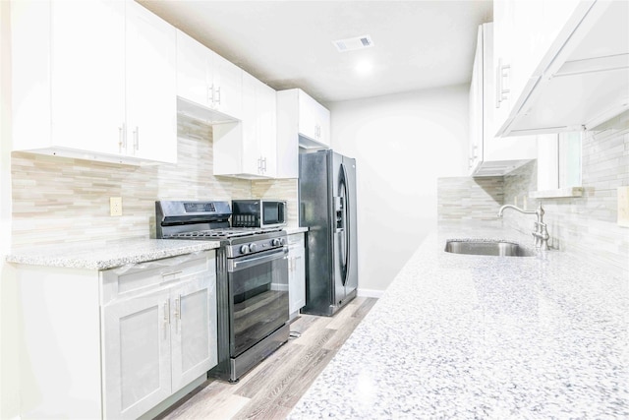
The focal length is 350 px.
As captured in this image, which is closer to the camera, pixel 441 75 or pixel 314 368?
pixel 314 368

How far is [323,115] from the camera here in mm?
4105

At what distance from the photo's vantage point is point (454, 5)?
227cm

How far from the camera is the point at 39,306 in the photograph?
165 cm

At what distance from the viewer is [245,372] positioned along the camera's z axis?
90.9 inches

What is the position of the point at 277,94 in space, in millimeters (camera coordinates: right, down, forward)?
(-378, -1179, 3570)

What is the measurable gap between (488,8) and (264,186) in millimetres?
2469

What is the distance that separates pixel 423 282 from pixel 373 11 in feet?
6.63

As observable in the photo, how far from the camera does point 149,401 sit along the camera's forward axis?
170 centimetres

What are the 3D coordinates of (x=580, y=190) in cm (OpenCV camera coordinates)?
(105, -8, 138)

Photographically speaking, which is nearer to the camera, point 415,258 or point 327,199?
point 415,258

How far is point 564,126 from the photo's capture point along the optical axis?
4.25 ft

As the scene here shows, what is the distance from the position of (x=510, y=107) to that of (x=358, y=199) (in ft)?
10.6

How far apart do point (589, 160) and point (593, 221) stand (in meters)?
0.24

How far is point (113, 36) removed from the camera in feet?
5.99

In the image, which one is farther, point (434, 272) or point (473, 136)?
point (473, 136)

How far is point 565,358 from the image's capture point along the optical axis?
0.52m

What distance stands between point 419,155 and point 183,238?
280cm

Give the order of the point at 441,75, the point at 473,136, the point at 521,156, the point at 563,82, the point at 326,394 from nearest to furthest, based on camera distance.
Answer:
1. the point at 326,394
2. the point at 563,82
3. the point at 521,156
4. the point at 473,136
5. the point at 441,75

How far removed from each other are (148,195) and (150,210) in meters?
0.11

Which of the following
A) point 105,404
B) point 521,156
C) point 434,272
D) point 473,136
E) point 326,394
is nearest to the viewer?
point 326,394

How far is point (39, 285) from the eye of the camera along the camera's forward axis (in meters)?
1.64

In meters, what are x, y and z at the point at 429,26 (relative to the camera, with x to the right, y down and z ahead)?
(0.84, -1.34, 2.54)
